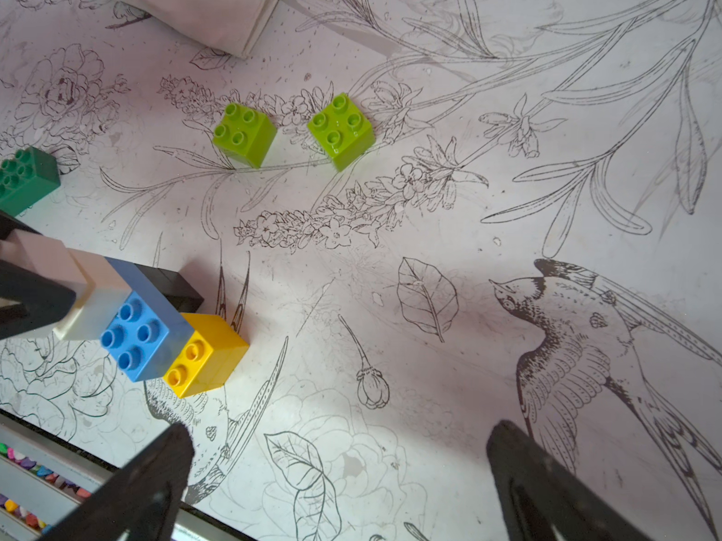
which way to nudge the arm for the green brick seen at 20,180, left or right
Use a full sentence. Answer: To bring the tool in line with the green brick seen at 20,180, nudge it left.
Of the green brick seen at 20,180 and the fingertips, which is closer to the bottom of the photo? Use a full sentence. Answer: The fingertips are nearer the bottom of the photo than the green brick seen at 20,180.
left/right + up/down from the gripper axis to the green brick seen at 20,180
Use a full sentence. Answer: The gripper should go 27.4 cm to the left and 3.0 cm up.
